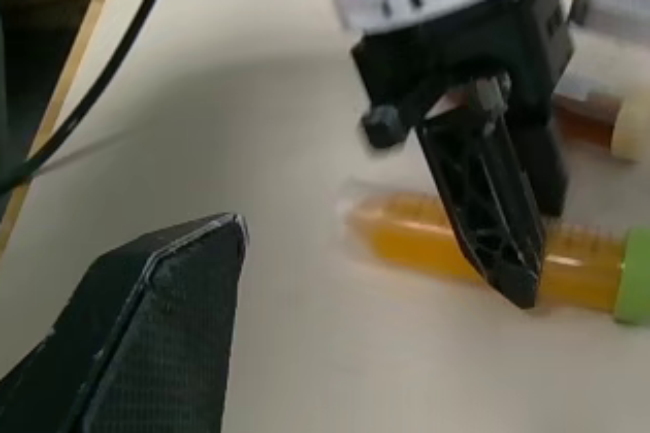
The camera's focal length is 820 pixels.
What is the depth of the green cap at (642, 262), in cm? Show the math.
True size ≈ 3.1 cm
Edges: (632, 322), (648, 228)
Size in pixels = √((648 − 632)² + (322 − 228)²) = 95 px
Depth = focal length × true size / size in pixels = 820 × 3.1 / 95 = 26.8 cm
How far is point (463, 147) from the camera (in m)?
0.24
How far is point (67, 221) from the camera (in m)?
0.29
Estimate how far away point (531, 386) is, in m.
0.24
